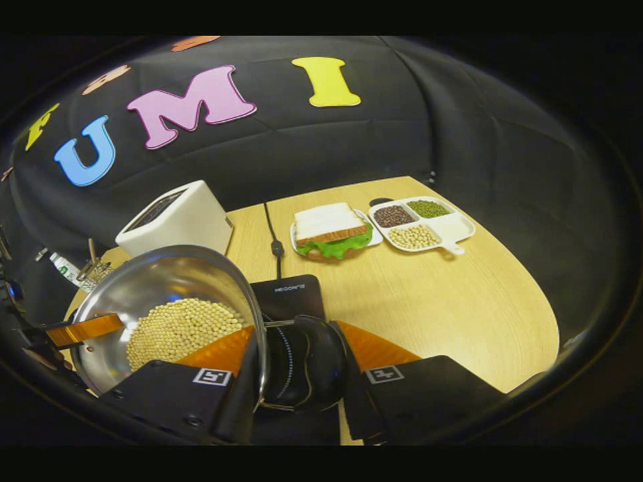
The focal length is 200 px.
**I'd like the distance from the camera to point (281, 225).**
36.6 cm

**I'd like the distance from the camera to point (336, 194).**
44.4 cm

**I'd like the distance from the camera to point (450, 198).**
67.1 cm

**I'd like the distance from the camera to point (394, 374).**
6.0 cm

**I'd like the distance from the camera to point (327, 286).**
23.8 cm

**I'd like the distance from the camera to point (438, 172).**
65.8 cm

**How far from the camera would you say point (400, 161) is?**
61.7 cm

**Can you estimate how far point (336, 194) is from point (394, 374)?**
42.3 cm

